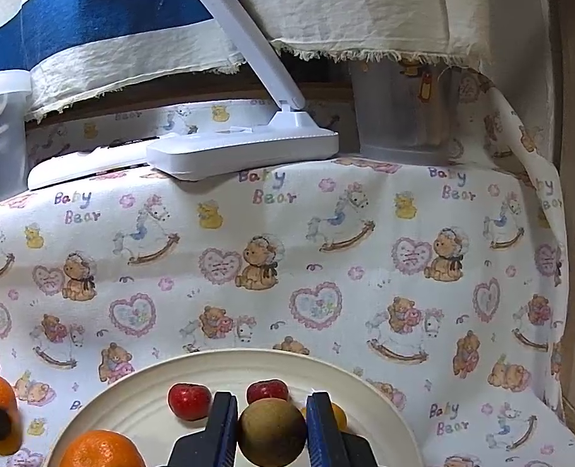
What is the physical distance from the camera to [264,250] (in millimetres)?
260

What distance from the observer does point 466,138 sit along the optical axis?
0.323 m

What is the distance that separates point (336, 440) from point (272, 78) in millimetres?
259

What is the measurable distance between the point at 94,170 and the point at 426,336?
283 millimetres

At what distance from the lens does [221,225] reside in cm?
25.4

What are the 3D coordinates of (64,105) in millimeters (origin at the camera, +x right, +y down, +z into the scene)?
(-176, -112, 266)

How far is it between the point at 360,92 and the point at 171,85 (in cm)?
17.8

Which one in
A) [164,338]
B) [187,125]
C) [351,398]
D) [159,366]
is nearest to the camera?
[351,398]

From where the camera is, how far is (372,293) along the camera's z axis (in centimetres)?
26.2

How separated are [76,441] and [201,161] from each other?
0.175 metres

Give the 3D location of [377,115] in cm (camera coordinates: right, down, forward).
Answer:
(6.8, -9.2, 28.2)

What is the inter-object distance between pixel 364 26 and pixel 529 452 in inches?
11.34

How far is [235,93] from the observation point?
35.1cm

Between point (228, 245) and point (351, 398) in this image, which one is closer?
point (351, 398)

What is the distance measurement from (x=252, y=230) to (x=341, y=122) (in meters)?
0.158

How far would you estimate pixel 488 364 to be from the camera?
26.0 cm

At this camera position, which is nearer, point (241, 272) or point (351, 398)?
point (351, 398)

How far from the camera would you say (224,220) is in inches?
9.98

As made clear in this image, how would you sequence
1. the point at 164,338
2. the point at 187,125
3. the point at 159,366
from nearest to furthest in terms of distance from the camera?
the point at 159,366
the point at 164,338
the point at 187,125

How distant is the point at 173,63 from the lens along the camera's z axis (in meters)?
0.324

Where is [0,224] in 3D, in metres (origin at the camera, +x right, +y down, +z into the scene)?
(-0.215, -0.017, 0.235)

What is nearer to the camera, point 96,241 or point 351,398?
point 351,398

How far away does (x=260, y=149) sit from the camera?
0.822 ft
